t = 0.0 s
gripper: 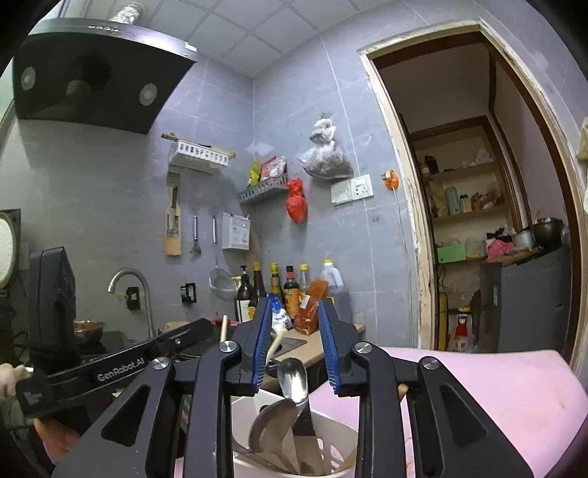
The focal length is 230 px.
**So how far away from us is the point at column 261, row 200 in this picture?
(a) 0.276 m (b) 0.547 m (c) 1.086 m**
(c) 1.086 m

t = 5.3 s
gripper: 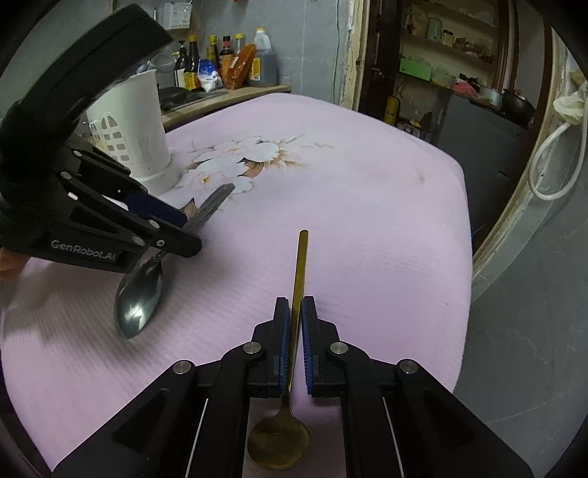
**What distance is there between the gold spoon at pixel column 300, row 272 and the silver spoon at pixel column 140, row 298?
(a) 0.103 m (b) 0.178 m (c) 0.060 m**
(a) 0.103 m

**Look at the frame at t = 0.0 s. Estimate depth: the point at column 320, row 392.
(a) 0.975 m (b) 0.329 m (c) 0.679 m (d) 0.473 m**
(b) 0.329 m

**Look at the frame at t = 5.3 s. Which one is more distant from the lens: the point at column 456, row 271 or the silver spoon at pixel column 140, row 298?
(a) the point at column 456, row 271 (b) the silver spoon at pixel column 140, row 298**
(a) the point at column 456, row 271

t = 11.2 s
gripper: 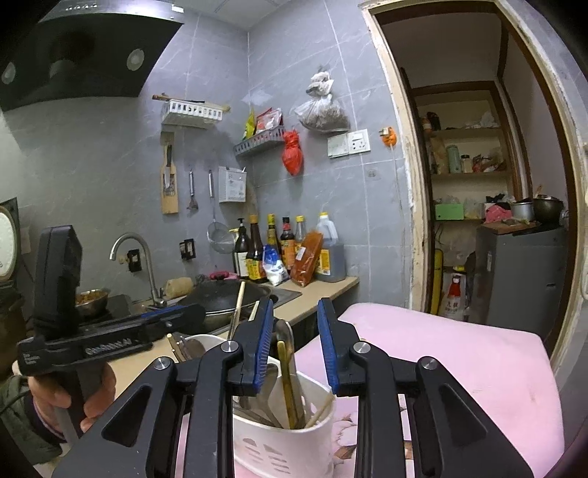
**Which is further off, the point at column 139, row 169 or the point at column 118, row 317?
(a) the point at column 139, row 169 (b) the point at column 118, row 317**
(a) the point at column 139, row 169

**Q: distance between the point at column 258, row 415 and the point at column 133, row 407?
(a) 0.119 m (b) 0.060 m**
(a) 0.119 m

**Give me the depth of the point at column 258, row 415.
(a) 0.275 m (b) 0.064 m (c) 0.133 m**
(c) 0.133 m

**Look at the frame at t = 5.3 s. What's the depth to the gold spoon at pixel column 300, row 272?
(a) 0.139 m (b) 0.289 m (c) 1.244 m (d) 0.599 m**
(a) 0.139 m

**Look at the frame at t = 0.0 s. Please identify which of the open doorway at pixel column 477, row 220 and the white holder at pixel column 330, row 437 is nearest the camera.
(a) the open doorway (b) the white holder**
(b) the white holder

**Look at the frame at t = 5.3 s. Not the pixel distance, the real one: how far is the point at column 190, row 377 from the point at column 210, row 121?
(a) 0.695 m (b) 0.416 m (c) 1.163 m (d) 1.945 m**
(b) 0.416 m

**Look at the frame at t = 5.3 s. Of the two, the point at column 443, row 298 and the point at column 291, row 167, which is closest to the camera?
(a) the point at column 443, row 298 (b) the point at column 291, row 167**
(a) the point at column 443, row 298

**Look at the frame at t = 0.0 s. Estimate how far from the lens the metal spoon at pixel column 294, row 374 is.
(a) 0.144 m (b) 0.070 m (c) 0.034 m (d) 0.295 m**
(a) 0.144 m

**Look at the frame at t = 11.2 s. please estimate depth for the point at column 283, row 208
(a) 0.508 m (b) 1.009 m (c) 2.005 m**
(b) 1.009 m

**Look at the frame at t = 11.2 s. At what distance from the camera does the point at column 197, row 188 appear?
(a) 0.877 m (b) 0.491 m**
(a) 0.877 m

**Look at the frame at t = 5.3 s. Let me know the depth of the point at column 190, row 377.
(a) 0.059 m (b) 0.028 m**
(a) 0.059 m

